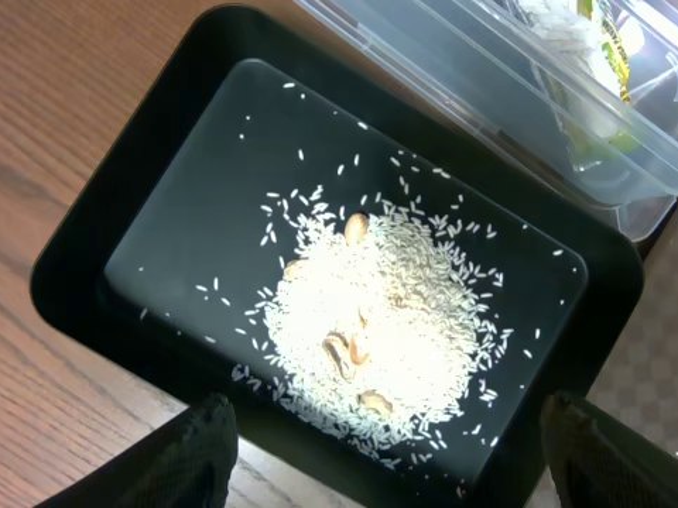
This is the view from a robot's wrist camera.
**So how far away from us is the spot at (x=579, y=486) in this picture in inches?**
3.0

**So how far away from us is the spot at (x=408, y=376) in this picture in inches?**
10.3

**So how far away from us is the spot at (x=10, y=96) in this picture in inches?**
11.1

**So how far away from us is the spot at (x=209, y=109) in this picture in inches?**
10.8

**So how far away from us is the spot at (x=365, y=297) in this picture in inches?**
10.4

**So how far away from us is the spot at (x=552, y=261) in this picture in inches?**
10.4

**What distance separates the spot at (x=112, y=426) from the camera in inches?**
10.7

